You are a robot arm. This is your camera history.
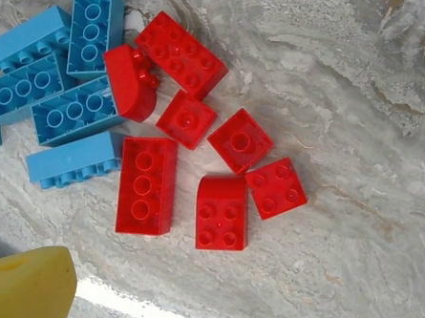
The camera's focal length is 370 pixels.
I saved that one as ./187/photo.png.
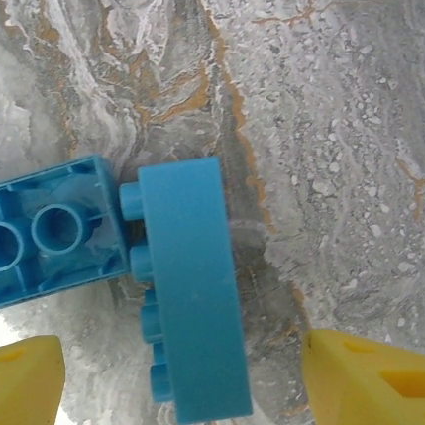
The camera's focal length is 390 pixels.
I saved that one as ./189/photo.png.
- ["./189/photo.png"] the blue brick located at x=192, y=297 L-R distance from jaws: 0.2 centimeters to the right
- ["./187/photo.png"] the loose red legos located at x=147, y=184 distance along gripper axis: 14.2 centimeters
